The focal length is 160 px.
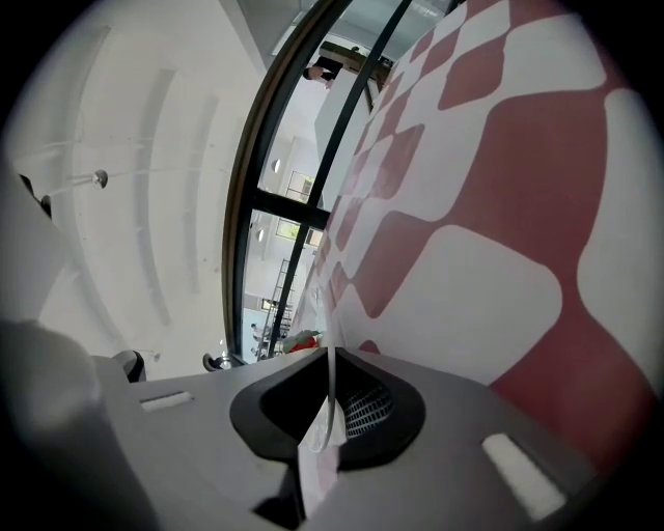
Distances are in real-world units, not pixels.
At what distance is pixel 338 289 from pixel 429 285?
13.5 centimetres

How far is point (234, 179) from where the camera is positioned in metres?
0.346

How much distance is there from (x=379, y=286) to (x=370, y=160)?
192mm

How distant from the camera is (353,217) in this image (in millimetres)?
218

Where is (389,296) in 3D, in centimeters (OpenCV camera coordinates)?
(4.1, 2.0, 10.9)

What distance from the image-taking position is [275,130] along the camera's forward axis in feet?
1.049

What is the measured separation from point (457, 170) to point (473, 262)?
5.8 centimetres

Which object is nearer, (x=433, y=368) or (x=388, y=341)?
(x=433, y=368)

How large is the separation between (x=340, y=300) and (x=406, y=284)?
10.5 centimetres

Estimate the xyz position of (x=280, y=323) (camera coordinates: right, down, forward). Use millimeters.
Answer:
(-226, 239, 645)

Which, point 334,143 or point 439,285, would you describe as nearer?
point 439,285

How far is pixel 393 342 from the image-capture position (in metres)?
0.092

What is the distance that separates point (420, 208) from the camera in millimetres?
96

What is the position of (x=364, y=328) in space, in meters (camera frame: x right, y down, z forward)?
(0.027, 0.051, 0.127)

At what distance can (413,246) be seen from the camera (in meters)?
0.097

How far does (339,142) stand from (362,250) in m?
0.368

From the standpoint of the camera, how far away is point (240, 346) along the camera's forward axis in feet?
2.225

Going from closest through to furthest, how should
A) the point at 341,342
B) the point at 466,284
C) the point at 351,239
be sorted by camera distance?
the point at 466,284 → the point at 341,342 → the point at 351,239

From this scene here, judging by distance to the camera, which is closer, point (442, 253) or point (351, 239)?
point (442, 253)

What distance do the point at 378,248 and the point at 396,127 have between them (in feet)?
0.520

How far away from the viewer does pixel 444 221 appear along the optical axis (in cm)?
7.6

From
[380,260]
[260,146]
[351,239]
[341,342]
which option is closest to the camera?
[380,260]

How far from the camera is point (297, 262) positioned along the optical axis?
51.2 cm
